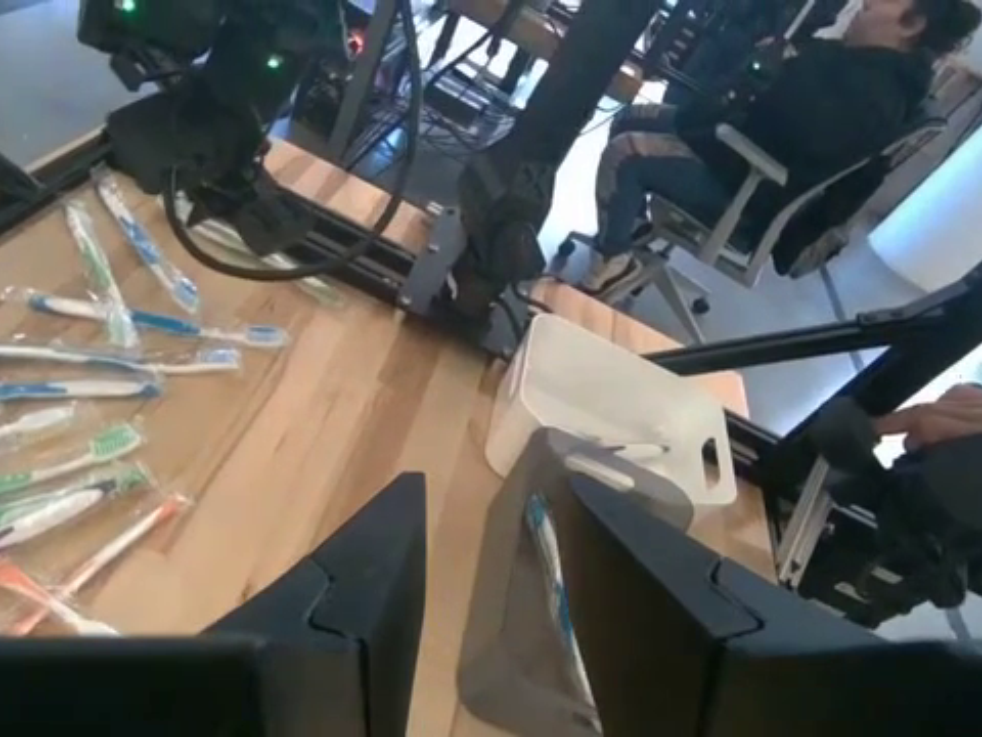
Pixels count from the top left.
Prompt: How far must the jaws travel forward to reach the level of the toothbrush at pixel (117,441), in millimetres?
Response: 291

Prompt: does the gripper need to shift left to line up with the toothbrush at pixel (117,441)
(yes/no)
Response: Yes

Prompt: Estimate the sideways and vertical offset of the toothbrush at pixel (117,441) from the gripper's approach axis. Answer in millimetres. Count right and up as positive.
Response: (-223, -132)

